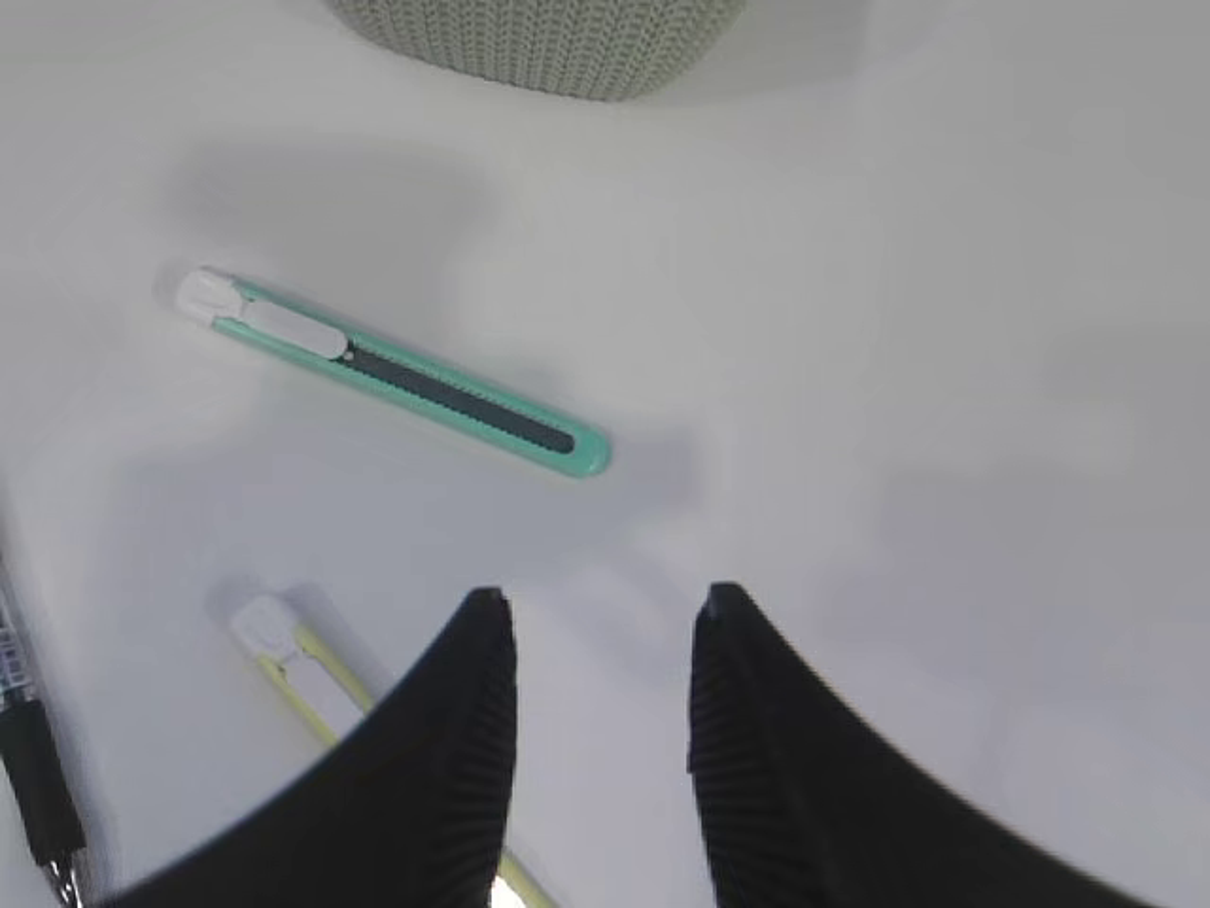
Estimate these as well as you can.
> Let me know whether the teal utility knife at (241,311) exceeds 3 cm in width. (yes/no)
no
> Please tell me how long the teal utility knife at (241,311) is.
13.0 cm
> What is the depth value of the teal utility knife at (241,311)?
26.1 cm
